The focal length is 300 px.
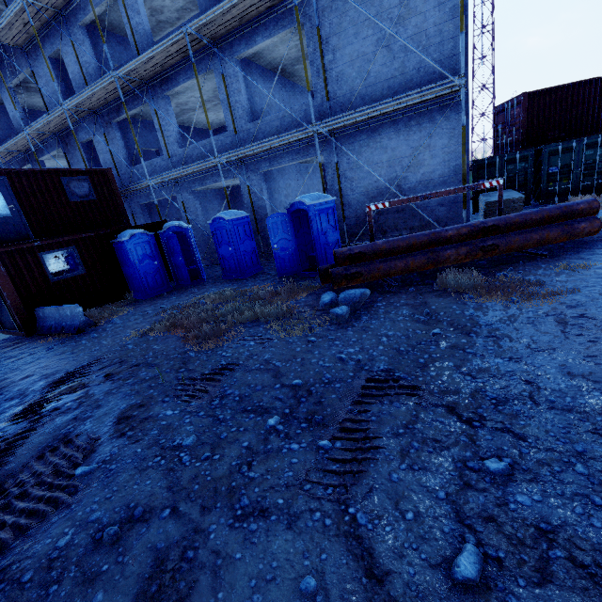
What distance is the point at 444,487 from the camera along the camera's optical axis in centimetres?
237

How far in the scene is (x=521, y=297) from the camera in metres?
5.21

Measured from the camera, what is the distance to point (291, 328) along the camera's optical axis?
19.3ft

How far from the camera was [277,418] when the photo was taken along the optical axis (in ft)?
11.7

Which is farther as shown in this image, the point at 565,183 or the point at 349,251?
the point at 565,183

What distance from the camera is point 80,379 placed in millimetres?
5480

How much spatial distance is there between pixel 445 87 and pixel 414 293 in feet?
18.8

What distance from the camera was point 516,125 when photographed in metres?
15.4

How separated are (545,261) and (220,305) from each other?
794 centimetres

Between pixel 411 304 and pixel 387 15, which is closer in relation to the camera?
pixel 411 304

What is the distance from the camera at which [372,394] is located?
360cm

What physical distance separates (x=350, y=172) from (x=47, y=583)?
11560 mm

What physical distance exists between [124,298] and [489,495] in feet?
40.8

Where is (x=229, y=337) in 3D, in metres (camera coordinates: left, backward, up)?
(1.41, -5.96, -0.72)

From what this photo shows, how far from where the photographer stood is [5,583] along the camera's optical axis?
2.36 meters

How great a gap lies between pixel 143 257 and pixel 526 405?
11.4 metres

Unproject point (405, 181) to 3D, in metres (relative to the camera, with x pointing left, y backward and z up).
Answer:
(-3.55, -10.18, 4.06)

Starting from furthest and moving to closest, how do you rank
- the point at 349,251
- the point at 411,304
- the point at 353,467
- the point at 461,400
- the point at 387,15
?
the point at 387,15, the point at 349,251, the point at 411,304, the point at 461,400, the point at 353,467

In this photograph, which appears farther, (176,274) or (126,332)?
(176,274)

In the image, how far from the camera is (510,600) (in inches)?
66.6

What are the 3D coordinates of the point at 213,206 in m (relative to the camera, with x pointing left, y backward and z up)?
(6.28, -21.72, 6.82)

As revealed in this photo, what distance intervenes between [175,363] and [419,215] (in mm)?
9019

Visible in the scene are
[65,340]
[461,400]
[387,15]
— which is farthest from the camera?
[387,15]
